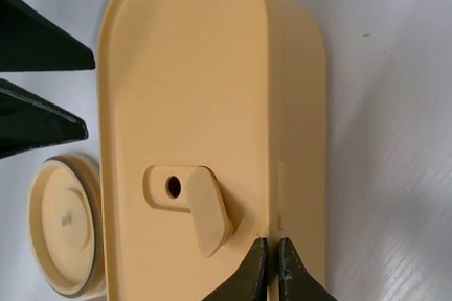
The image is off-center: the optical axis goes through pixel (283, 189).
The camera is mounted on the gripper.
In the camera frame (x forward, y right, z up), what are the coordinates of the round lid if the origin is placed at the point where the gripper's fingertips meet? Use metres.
(0.167, -0.166, 0.011)

